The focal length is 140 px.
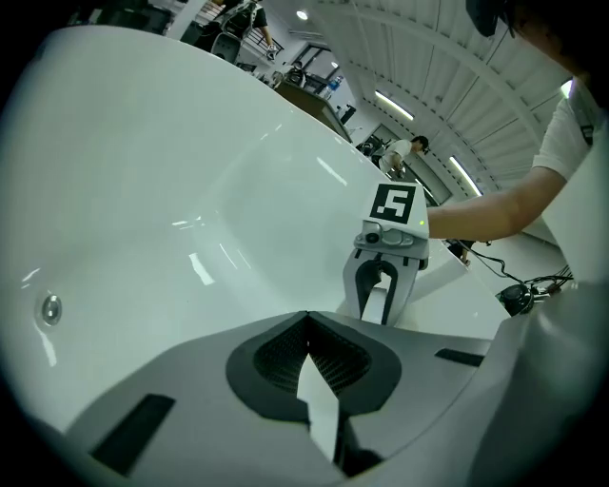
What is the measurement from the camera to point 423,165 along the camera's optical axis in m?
3.824

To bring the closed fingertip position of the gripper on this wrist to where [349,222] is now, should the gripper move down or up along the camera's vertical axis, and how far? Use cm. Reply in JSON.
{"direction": "up", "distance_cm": 10.9}

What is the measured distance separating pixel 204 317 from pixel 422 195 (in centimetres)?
48.4

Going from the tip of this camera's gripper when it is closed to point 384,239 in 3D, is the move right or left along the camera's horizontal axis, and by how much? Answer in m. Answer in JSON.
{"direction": "right", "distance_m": 0.097}

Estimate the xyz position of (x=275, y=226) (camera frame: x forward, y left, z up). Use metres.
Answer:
(0.425, 0.089, 0.049)

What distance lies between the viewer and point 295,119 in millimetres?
372

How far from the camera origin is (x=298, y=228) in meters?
0.411

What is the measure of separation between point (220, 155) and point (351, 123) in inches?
242.93

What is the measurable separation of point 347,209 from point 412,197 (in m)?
0.225

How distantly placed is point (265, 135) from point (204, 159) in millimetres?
197

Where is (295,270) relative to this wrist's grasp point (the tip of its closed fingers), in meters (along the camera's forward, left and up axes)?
(0.318, 0.037, -0.030)

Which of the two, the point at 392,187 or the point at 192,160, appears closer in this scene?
the point at 392,187

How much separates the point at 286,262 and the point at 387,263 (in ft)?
1.002

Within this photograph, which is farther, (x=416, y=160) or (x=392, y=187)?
(x=416, y=160)

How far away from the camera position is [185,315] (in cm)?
26.4

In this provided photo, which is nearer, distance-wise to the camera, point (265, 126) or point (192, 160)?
point (192, 160)

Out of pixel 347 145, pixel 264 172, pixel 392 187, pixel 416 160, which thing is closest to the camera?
pixel 392 187

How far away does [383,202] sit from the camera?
0.173 meters

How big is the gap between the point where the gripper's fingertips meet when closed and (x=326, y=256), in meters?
0.296

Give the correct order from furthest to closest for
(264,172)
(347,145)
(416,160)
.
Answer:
(416,160), (264,172), (347,145)

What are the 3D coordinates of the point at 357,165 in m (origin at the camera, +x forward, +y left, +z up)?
(0.348, -0.141, 0.211)

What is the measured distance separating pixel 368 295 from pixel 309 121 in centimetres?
49.2

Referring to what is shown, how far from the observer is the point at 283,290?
443 mm

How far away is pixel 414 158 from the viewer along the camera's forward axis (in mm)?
3911

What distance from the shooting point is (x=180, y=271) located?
1.019 ft

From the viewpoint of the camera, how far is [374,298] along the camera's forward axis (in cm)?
16.7

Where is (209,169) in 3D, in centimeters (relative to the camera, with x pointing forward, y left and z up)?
(33.0, 26.3, 20.3)
